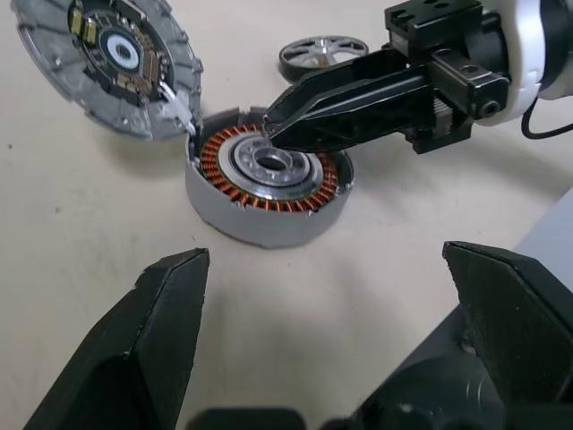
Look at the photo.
How far away does the housing at (268,184) sit from the point where this was shot? A rough figure will do.
17 cm
For this image, determine the depth of point (334,268). A rough figure will do.
18 cm
What's the depth of point (97,54) in this frame? A rough figure will do.
15 cm
Which is farther out, point (119,190) or point (443,31)?
point (119,190)
What's the distance from my viewpoint to point (303,341)? A rough figure will do.
15 cm
What's the depth of point (295,137) in this frame? A rough figure will do.
16 cm
How far is point (245,220) from me, looking through this camera? A rough figure will do.
16 cm
